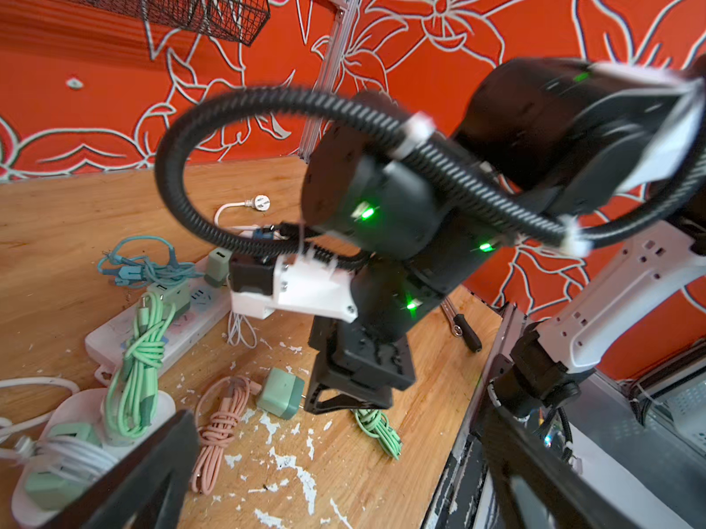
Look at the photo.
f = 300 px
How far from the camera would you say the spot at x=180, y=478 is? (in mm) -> 86mm from the camera.
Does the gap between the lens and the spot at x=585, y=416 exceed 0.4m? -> Yep.
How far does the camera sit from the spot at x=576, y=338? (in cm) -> 38.3cm, roughly.
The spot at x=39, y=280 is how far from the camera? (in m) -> 0.352m from the camera.
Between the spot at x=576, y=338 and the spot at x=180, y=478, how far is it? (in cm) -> Best guess: 44.2cm.
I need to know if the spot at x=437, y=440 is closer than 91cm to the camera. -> Yep.
